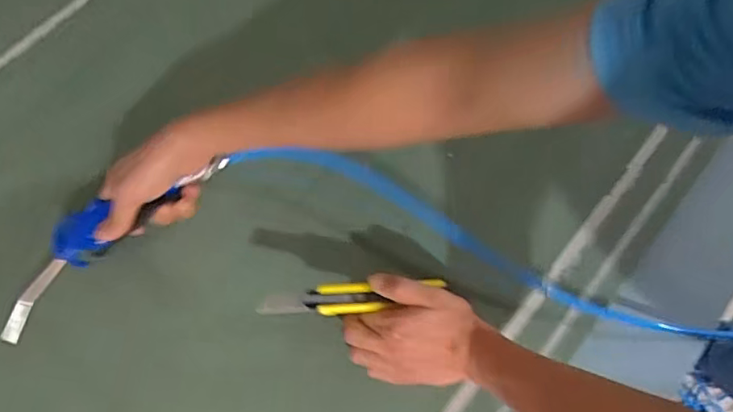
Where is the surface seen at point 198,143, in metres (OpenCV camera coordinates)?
(-0.151, -0.056, 0.477)

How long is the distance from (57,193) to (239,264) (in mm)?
221

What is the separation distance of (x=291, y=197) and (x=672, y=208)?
435mm

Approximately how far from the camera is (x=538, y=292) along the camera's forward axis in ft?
1.84

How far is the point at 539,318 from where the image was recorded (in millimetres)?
563

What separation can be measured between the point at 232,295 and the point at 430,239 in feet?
0.74

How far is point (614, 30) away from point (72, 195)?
55.9 cm

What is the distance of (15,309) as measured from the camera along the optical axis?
54.2 cm

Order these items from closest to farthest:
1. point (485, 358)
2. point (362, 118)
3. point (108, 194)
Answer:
point (362, 118), point (485, 358), point (108, 194)

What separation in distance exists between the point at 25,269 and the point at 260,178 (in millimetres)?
271

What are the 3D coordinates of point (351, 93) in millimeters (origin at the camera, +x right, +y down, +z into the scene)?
(-11, -89, 413)

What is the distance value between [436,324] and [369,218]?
0.14 m

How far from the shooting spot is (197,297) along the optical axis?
578mm

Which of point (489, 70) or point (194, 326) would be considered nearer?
point (489, 70)

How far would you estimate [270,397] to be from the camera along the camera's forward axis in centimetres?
58.1

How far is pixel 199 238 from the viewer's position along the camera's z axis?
570 mm

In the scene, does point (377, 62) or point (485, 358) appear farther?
point (485, 358)

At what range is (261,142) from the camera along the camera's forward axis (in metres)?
0.47

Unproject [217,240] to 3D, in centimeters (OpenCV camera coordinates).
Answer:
(-16.1, 3.7, 57.3)

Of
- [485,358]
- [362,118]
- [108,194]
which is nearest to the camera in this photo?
[362,118]

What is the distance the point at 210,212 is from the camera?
56.4cm

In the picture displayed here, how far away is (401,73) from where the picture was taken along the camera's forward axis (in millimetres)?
387

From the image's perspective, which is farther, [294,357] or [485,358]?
[294,357]
